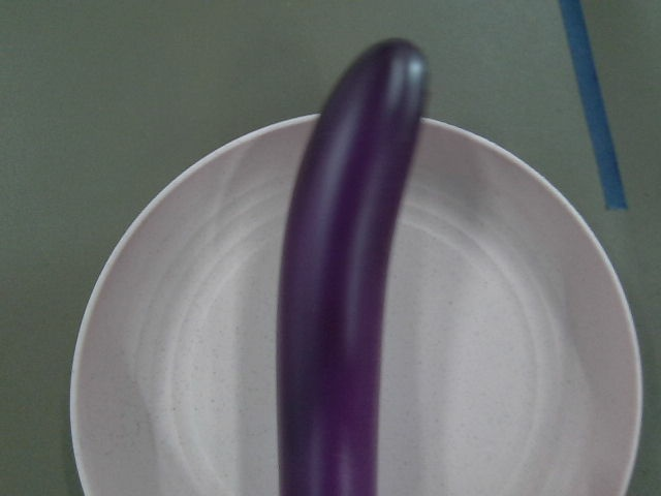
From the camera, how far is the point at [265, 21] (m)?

Around 0.231 meters.

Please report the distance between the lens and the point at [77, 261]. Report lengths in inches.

Around 8.6 inches.

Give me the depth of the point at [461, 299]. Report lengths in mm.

Around 220 millimeters.

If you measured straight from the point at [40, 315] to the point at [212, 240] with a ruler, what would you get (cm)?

Around 8.7 centimeters.

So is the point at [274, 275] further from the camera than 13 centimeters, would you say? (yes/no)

Yes.

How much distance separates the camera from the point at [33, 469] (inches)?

Around 8.3 inches.

